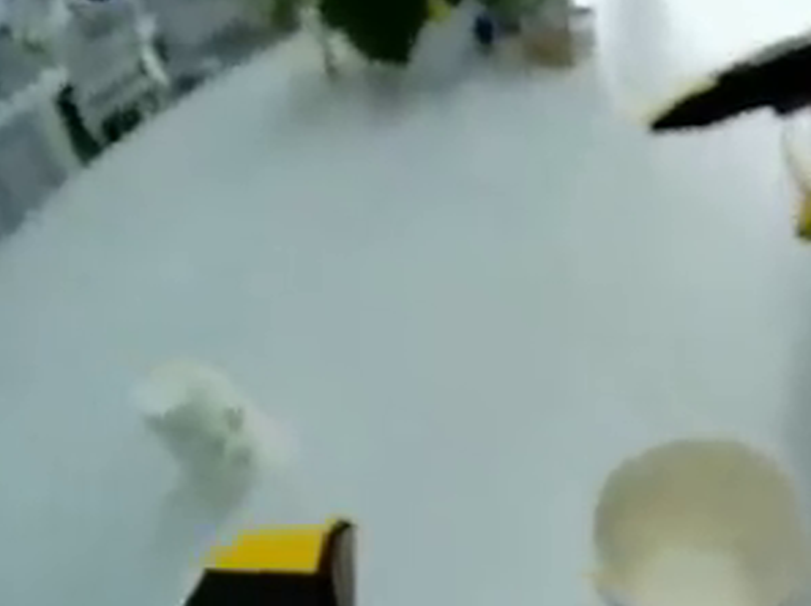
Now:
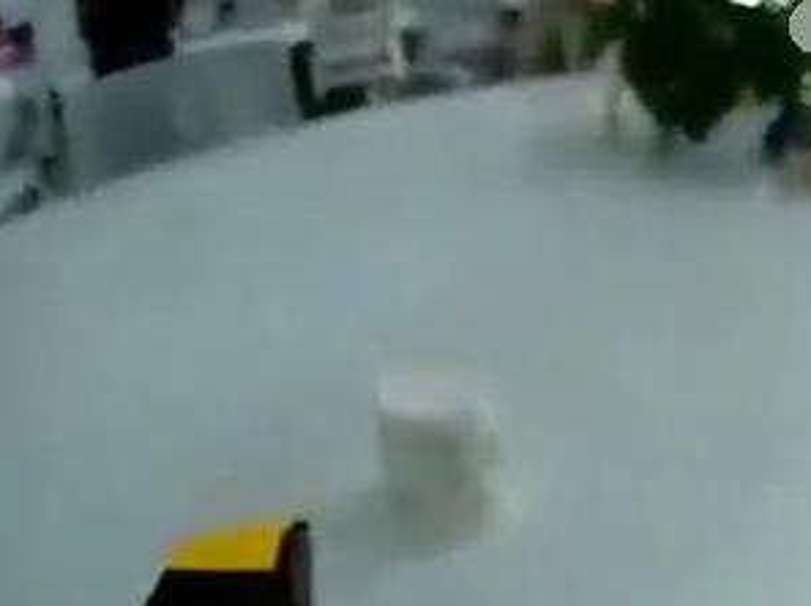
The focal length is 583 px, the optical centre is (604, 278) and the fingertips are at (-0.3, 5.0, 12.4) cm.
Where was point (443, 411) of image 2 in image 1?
[180, 400]
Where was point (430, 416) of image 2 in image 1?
[176, 407]
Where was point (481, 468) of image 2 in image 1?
[227, 435]
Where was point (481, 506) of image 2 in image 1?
[246, 463]
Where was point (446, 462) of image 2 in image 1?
[205, 439]
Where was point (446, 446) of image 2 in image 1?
[194, 427]
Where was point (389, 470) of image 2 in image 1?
[184, 461]
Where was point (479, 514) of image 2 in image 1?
[247, 470]
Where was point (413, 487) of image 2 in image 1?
[203, 467]
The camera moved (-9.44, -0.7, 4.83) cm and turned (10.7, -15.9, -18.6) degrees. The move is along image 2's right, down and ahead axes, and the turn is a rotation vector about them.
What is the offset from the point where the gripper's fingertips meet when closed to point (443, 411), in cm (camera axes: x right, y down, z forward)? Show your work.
Same point in image 1: (180, 400)
Lens distortion: too large to triangulate
Depth ≈ 23.3 cm
Right of the camera ≈ -6.7 cm
Down from the camera ≈ 5.6 cm
Offset = (right, down, depth) - fingertips = (-6.7, 5.6, 23.3) - (-0.3, 5.0, 12.4) = (-6.4, 0.6, 10.9) cm
Between the fingers? no
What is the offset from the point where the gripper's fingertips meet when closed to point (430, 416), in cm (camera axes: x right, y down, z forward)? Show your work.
Same point in image 1: (176, 407)
Lens distortion: too large to triangulate
Depth ≈ 23.1 cm
Right of the camera ≈ -7.3 cm
Down from the camera ≈ 5.7 cm
Offset = (right, down, depth) - fingertips = (-7.3, 5.7, 23.1) - (-0.3, 5.0, 12.4) = (-7.0, 0.7, 10.7) cm
Between the fingers? no
